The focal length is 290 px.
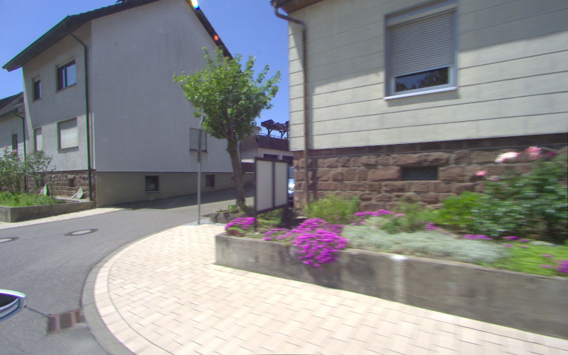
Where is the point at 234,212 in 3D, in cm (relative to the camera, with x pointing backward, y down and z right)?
(-802, 80, -139)

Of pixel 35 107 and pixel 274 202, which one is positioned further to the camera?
pixel 35 107

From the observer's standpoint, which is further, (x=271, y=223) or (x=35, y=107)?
(x=35, y=107)

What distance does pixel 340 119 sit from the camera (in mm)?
6048

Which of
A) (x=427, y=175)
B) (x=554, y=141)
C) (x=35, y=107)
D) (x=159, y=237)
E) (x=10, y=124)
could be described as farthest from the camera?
(x=10, y=124)

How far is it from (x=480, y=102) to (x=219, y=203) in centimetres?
990

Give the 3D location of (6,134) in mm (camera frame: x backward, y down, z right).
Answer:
(-19452, -3093, -18573)

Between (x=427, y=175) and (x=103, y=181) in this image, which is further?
(x=103, y=181)

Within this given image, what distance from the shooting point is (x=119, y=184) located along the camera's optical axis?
13.2 metres

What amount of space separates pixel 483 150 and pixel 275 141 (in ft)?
75.3

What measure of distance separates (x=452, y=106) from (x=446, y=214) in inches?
74.9

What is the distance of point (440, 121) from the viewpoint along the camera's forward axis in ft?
16.6

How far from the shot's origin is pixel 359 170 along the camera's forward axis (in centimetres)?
591

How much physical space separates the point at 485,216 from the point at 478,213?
11cm

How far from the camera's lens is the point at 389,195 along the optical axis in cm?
558

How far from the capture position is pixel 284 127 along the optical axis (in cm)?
2955

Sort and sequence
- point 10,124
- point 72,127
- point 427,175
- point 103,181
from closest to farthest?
1. point 427,175
2. point 103,181
3. point 72,127
4. point 10,124

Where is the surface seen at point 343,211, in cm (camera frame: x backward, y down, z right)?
(-472, 44, 96)

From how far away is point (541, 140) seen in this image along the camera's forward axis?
4340 mm

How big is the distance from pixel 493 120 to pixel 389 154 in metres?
1.69

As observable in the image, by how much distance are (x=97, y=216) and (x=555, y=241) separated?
12.4m

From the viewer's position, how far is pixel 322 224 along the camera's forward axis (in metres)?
4.72

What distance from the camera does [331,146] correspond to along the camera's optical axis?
20.3 feet
